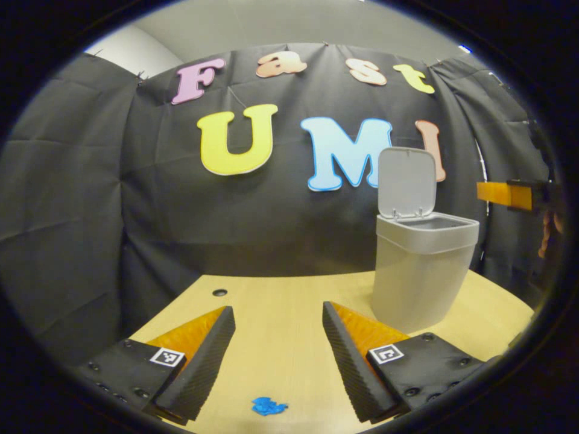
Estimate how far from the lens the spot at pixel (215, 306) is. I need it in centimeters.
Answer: 53.8cm
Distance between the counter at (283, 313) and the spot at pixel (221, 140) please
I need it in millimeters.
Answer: 780mm
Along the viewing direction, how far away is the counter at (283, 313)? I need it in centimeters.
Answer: 50.5cm
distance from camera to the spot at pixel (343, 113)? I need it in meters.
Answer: 0.688m
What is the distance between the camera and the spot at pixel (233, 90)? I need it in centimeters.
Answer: 70.0cm
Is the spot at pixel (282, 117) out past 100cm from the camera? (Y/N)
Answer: N
